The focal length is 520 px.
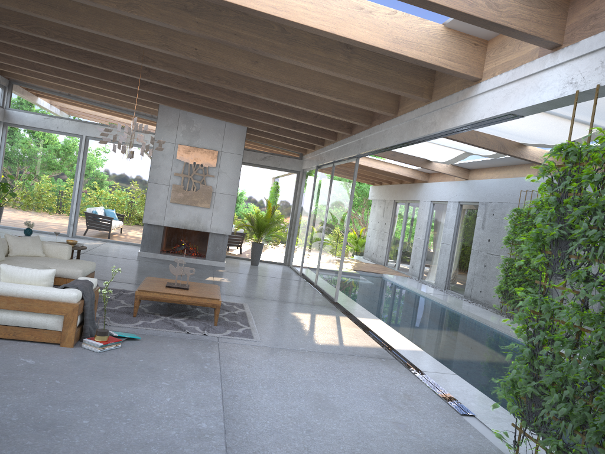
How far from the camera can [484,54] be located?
5.09 m

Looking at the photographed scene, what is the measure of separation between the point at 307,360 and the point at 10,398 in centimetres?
295

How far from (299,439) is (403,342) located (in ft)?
12.7

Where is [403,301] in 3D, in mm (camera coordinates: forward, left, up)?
(11655, -2241, -1662)

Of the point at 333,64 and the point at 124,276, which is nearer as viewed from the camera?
the point at 333,64

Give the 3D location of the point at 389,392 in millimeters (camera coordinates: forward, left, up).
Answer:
(5071, -843, -1598)

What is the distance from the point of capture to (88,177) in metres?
13.8

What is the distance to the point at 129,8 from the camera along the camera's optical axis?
5599mm

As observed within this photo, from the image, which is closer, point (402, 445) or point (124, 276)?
point (402, 445)

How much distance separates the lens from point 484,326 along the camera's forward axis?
10.1m

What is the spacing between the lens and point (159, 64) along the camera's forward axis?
7928mm

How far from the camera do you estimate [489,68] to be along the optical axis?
5.00 meters

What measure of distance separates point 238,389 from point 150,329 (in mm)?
1890

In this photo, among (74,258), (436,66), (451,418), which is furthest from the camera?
(74,258)

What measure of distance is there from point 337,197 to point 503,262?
3939mm

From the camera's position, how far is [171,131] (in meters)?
12.0

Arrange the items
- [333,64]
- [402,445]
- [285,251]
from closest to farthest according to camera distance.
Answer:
[402,445], [333,64], [285,251]

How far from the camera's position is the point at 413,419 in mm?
4446

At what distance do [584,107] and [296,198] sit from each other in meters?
8.94

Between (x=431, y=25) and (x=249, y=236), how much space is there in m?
8.95

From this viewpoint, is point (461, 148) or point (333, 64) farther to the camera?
point (461, 148)

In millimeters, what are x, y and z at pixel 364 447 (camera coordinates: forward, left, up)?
(3759, -447, -1579)

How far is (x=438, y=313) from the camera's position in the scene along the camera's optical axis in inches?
423
